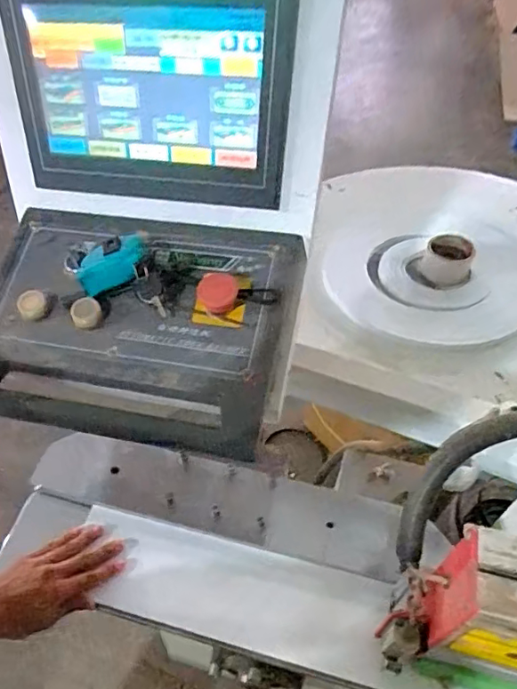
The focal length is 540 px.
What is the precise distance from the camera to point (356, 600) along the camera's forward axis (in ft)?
2.107

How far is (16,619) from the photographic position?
1.911ft

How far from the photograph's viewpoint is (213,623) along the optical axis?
61.2 cm

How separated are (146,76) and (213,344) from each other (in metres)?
0.259

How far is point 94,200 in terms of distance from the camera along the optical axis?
0.630 metres

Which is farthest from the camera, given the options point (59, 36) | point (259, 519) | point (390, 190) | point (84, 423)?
point (390, 190)

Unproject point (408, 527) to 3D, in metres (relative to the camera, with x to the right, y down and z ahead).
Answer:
(0.164, 0.205, 0.592)

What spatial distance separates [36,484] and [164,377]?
0.378 metres

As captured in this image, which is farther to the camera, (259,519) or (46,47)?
(259,519)

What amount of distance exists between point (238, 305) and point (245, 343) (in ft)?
0.142

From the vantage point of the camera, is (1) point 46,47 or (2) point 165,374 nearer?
(2) point 165,374

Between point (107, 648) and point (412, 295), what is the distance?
1.170 meters

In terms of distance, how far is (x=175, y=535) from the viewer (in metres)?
0.689

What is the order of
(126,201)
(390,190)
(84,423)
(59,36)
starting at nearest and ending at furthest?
(84,423) < (59,36) < (126,201) < (390,190)

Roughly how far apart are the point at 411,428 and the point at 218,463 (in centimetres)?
26.4

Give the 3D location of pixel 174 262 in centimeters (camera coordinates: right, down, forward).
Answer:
(-9.0, -8.1, 57.2)

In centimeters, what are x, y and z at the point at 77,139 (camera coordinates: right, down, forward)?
(-19.5, -21.4, 59.5)

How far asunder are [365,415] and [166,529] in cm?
30.1

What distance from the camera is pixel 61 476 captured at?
0.752 m

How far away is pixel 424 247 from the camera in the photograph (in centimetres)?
111.4

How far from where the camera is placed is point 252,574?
2.166 feet

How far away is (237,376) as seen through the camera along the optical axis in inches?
20.23

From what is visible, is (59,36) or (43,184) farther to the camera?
(43,184)
